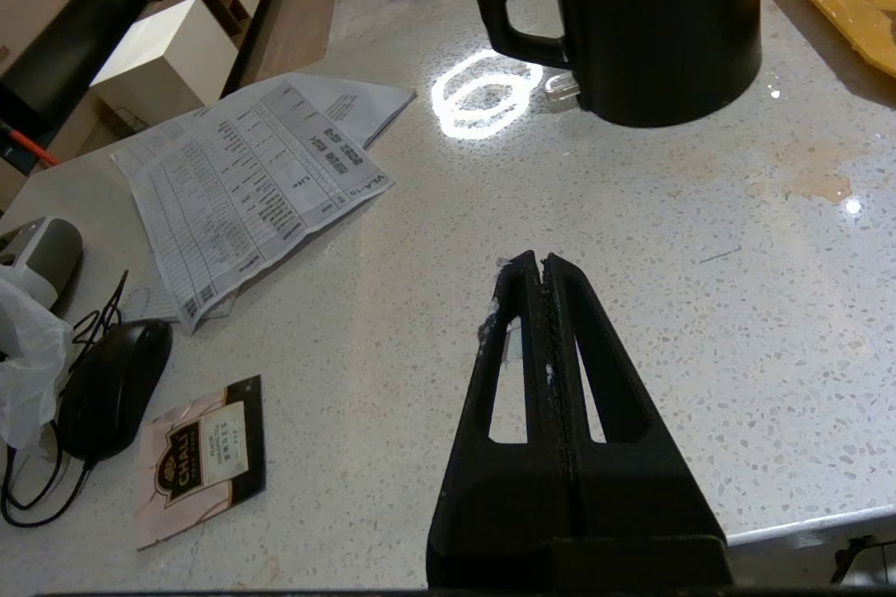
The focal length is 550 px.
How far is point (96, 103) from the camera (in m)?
2.106
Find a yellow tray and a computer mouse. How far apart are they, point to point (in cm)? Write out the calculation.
Yellow tray: at (881, 11), depth ≈ 35.5 cm
Computer mouse: at (107, 393), depth ≈ 38.3 cm
Gap in the image plane ≈ 58.9 cm
Depth gap = 38.3 - 35.5 = 2.8 cm
Straight-line distance = √(gap in the image plane² + depth gap²) = √(58.9² + 2.8²) = 59.0 cm
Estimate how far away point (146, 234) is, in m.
0.538
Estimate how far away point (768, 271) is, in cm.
30.6
